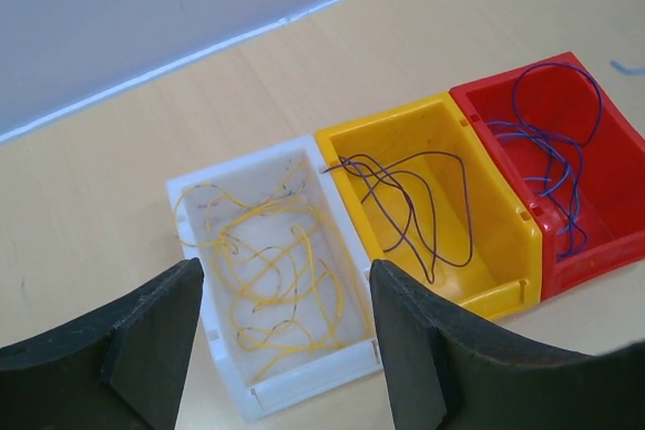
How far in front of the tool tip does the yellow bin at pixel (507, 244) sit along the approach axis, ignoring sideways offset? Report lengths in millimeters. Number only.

110

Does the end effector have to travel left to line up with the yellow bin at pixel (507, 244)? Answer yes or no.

No.

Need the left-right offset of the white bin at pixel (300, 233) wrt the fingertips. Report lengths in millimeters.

5 right

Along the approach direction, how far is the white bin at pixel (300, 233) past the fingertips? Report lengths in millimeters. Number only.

153

